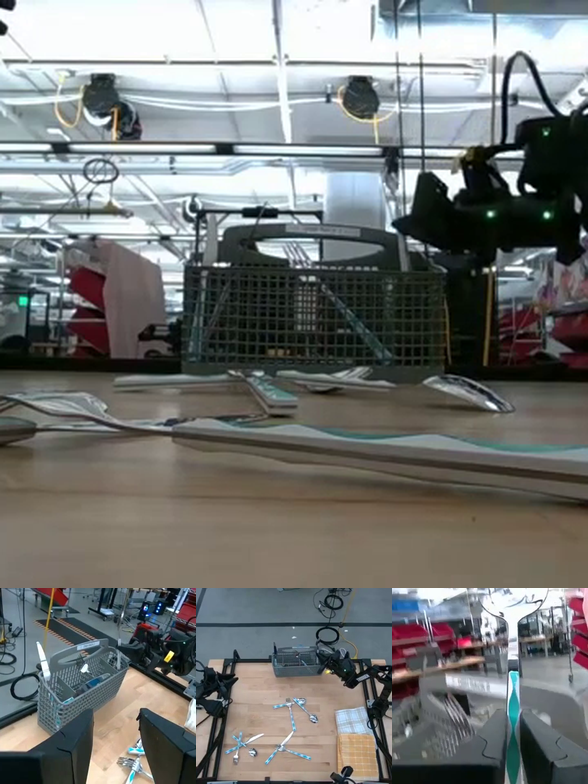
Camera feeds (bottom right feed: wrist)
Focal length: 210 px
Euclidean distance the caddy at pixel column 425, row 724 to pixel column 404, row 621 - 4.0 meters.
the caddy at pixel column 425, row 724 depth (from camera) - 0.3 meters.
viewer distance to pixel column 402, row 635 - 3.6 meters.
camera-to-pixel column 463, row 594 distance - 5.1 meters.
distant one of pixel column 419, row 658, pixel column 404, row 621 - Pixel column 404, row 621.
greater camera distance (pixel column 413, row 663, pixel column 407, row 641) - Pixel column 407, row 641.
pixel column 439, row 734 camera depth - 0.3 meters.
